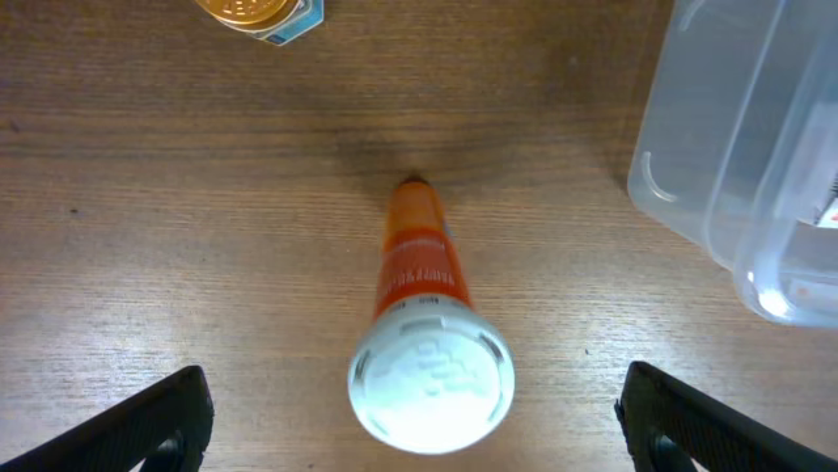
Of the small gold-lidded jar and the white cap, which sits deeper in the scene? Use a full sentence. Of the two, the small gold-lidded jar and the white cap, the farther is the small gold-lidded jar.
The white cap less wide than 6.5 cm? Yes.
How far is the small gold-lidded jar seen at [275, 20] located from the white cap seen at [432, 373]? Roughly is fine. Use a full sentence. The vector from the small gold-lidded jar seen at [275, 20] to the white cap seen at [432, 373] has a length of 13 cm.
